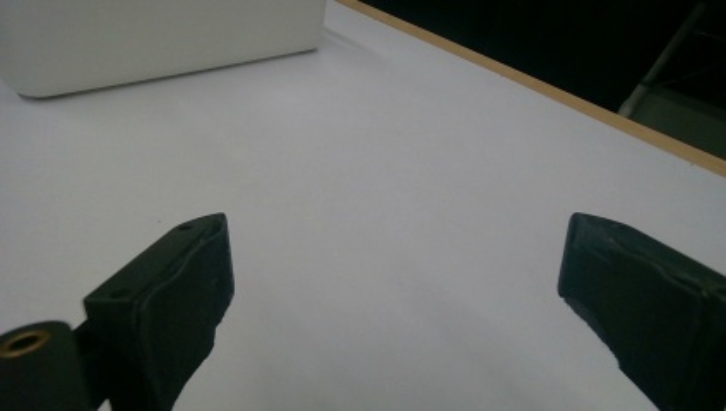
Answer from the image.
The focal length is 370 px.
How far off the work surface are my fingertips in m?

Approx. 0.077 metres.

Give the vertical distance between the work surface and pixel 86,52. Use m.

Approx. 0.032 metres.

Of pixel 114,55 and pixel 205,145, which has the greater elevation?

Pixel 114,55.

